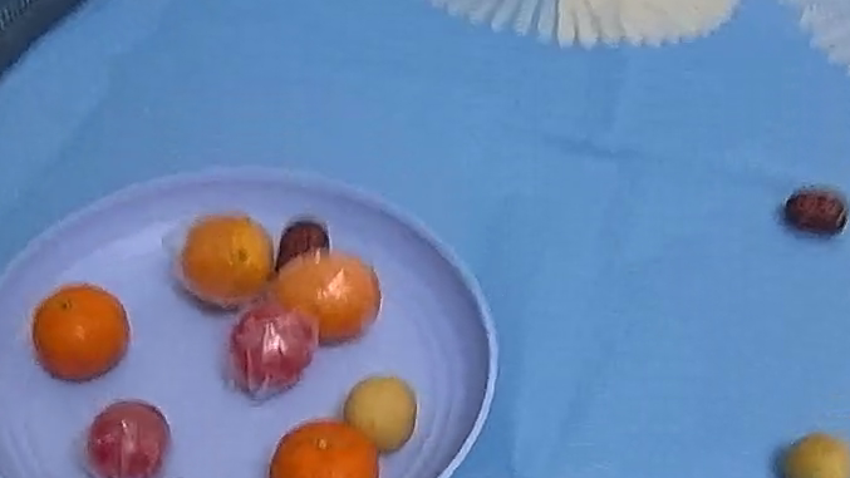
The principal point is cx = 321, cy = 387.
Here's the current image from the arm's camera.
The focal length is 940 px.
**Question:** Please provide the camera-relative position of the loose date as an (x, y, z) triple in inches, using the convention x right, y down, z forward.
**Answer:** [9.9, -2.8, 15.8]

